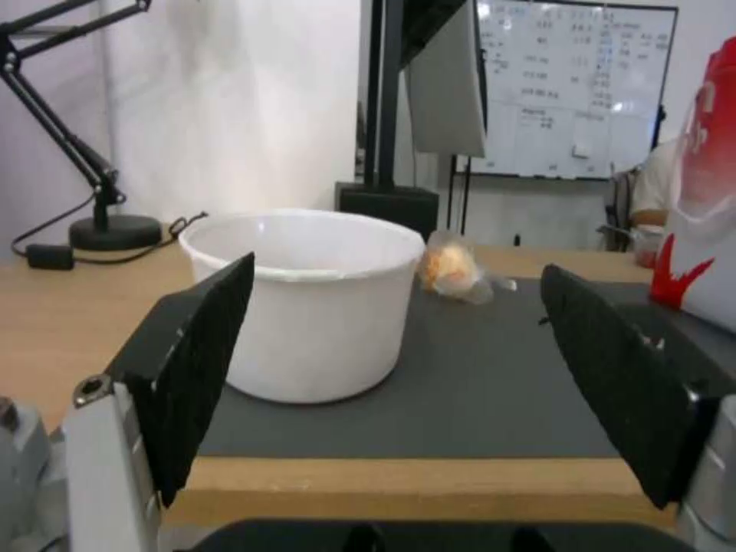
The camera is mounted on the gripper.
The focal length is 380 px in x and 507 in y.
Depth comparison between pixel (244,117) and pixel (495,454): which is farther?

pixel (244,117)

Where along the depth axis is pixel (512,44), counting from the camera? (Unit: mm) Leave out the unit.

2670

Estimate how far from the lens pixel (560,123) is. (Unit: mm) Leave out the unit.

2833

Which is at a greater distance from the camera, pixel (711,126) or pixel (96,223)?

pixel (96,223)

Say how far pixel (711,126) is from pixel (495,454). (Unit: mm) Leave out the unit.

453

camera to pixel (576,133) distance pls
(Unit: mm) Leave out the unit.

2862

